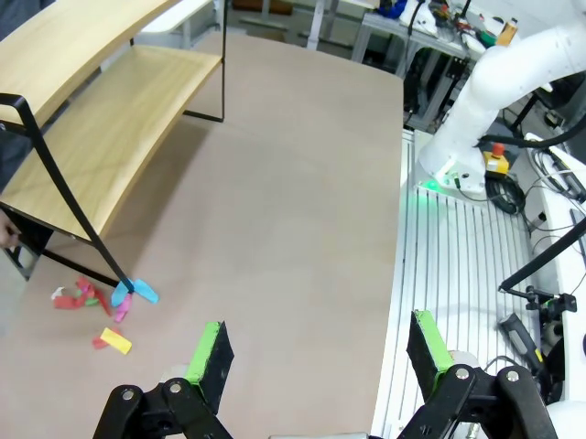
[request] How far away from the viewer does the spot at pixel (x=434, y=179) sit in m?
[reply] roughly 0.884 m
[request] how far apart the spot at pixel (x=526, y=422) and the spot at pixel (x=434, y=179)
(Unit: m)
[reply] roughly 0.899 m
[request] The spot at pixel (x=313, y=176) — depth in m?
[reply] roughly 0.635 m
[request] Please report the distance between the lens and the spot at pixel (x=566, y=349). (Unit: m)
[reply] roughly 0.571 m
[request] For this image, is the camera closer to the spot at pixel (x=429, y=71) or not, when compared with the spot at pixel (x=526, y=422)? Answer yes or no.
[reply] no
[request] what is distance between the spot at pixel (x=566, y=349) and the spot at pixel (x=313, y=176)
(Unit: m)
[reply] roughly 0.725 m
